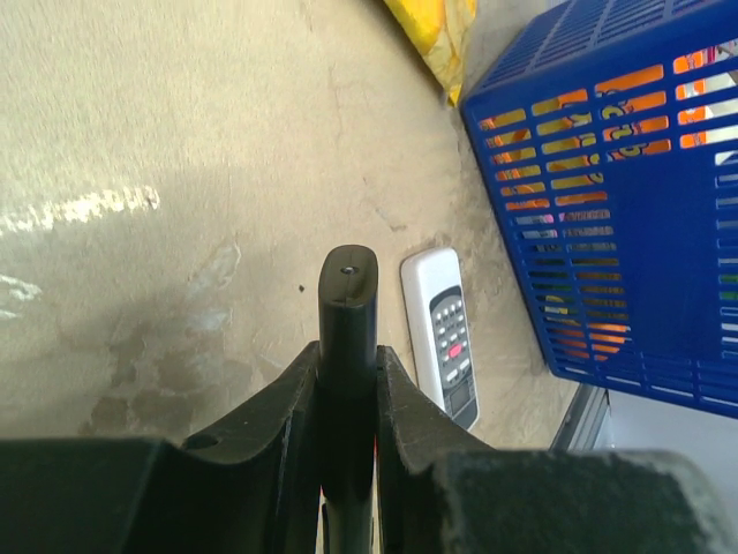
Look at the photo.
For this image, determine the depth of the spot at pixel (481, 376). 38 cm
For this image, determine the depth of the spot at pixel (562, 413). 55 cm
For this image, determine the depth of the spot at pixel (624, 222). 34 cm
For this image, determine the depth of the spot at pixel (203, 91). 18 cm
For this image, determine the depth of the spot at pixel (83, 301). 14 cm
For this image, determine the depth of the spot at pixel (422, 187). 31 cm
